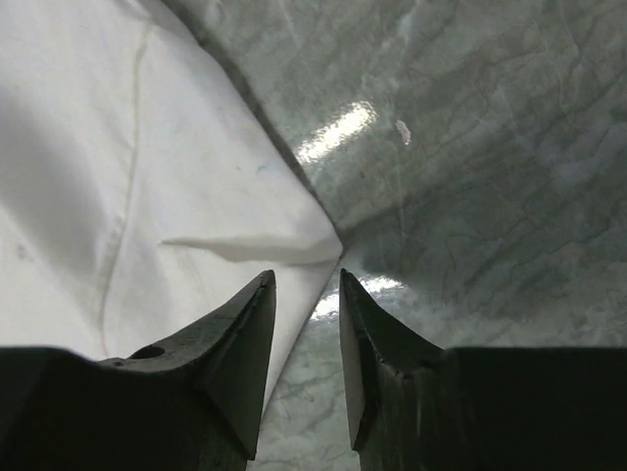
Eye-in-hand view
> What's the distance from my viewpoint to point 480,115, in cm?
12.3 cm
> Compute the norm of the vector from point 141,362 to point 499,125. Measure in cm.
11.7 cm
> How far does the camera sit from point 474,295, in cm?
14.4 cm
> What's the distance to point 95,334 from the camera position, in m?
0.251 m
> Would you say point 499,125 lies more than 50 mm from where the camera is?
yes
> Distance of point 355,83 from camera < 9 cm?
no
